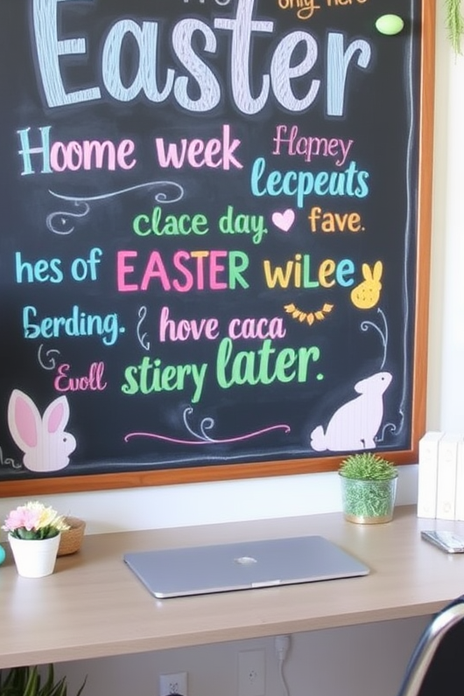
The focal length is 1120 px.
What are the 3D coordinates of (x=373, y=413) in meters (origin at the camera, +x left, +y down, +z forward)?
(-0.33, 0.15, 2.61)

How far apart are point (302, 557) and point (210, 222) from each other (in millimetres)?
744

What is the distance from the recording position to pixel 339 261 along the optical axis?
8.35 feet

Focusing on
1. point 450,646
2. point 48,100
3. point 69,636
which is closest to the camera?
point 450,646

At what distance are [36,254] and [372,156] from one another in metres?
0.79

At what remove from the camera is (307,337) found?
2541 millimetres

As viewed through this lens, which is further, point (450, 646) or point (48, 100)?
point (48, 100)

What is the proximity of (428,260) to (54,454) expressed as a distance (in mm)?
961

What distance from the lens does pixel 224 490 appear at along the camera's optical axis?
253cm

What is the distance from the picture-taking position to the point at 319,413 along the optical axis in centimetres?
258

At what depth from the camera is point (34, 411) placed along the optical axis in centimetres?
236

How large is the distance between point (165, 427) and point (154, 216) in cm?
46

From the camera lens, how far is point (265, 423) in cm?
253

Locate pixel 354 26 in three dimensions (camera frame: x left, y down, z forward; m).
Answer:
(-0.27, -0.72, 2.48)

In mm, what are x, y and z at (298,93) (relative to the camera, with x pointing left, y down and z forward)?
(-146, -561, 2462)

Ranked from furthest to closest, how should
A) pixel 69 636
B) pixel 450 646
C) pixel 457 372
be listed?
1. pixel 457 372
2. pixel 69 636
3. pixel 450 646

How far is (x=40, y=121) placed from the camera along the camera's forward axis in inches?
90.3

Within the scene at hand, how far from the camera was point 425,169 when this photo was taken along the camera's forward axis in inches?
101

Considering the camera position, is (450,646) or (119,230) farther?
(119,230)

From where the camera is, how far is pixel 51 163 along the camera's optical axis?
2312 millimetres

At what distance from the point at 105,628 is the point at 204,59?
4.00ft

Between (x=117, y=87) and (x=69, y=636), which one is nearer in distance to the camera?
(x=69, y=636)

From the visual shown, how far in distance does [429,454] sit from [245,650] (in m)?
0.64
